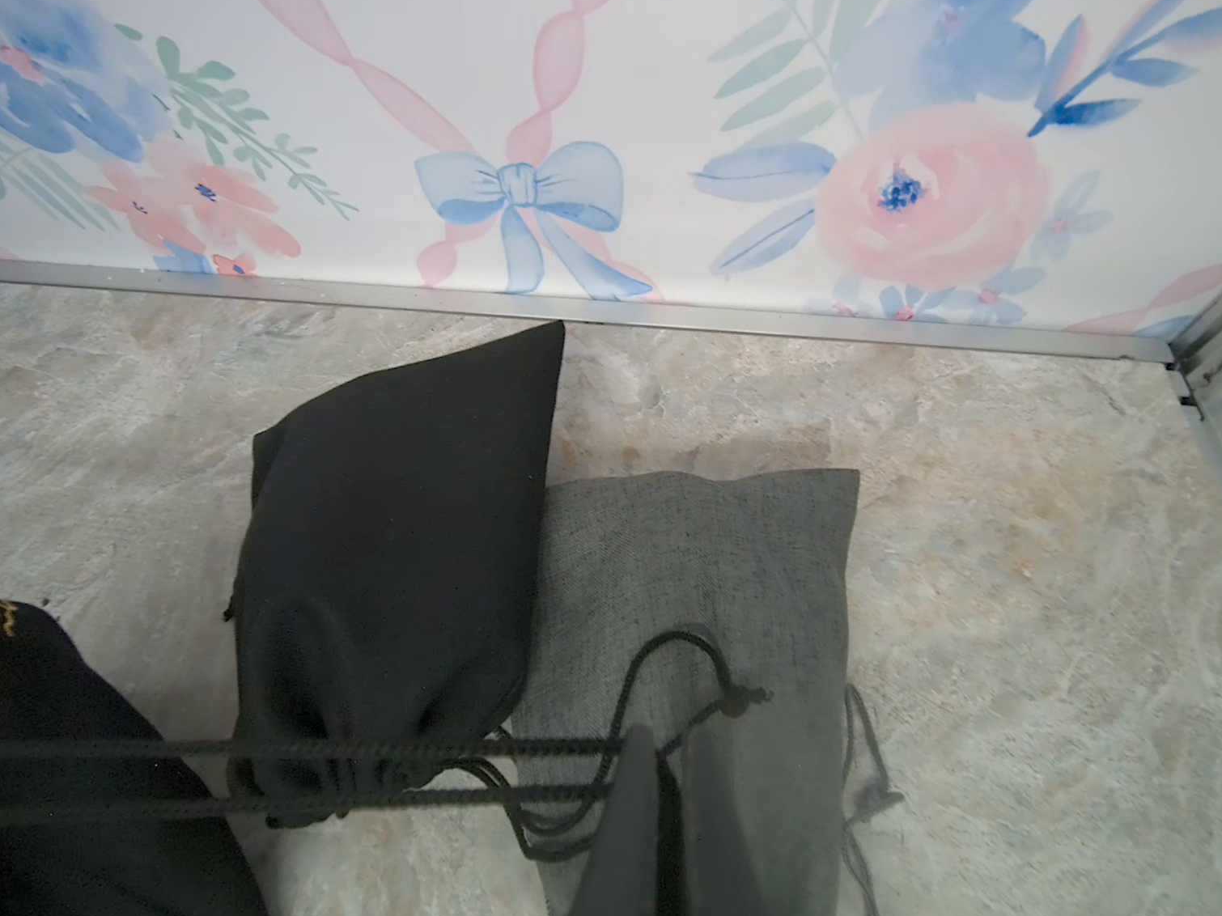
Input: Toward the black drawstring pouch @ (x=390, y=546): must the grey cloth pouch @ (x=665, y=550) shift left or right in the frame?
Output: left
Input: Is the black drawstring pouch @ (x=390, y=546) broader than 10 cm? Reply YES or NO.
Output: YES
